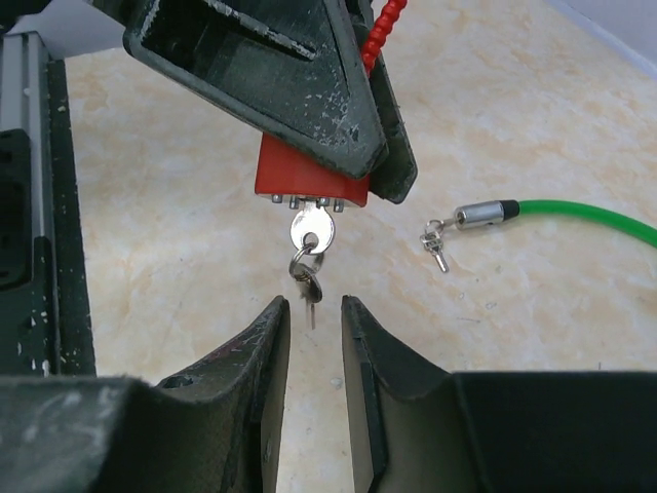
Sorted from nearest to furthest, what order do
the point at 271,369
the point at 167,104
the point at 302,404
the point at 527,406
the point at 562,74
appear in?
the point at 527,406 → the point at 271,369 → the point at 302,404 → the point at 167,104 → the point at 562,74

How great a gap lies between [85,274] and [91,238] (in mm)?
36

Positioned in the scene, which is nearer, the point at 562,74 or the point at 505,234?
the point at 505,234

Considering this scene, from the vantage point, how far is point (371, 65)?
122mm

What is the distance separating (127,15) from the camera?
0.389 feet

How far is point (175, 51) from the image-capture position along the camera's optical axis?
0.12m

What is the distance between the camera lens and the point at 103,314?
1.061 feet

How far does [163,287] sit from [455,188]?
292 millimetres

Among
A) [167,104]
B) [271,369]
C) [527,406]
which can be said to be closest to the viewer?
[527,406]

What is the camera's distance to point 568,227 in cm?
38.4

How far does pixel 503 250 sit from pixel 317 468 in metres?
0.24

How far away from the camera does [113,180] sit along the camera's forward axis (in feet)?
1.32

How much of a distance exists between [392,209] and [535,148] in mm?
191

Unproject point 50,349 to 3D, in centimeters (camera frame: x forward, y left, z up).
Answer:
(30.6, 21.3, -7.7)

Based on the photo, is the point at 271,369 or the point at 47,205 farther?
the point at 47,205

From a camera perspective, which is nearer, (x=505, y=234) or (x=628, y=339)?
(x=628, y=339)

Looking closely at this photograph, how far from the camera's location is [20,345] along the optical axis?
0.30 m

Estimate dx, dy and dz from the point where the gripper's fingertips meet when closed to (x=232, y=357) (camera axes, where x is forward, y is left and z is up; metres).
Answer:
(-0.061, 0.017, -0.004)

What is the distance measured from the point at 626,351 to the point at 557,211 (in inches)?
5.41

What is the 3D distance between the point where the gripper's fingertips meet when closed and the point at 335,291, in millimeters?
193

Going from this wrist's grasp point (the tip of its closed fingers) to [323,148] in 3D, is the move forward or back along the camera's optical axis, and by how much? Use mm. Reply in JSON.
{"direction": "back", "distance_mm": 46}

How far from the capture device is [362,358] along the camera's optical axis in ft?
0.29

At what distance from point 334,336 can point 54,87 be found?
0.47 meters

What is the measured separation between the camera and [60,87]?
49.1 centimetres

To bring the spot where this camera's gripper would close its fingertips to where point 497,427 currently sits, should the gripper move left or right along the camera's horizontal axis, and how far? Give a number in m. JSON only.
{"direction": "right", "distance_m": 0.017}

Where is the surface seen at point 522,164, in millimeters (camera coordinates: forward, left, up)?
(429, -208, 91)

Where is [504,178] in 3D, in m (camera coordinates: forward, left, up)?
(0.417, -0.184, 0.075)
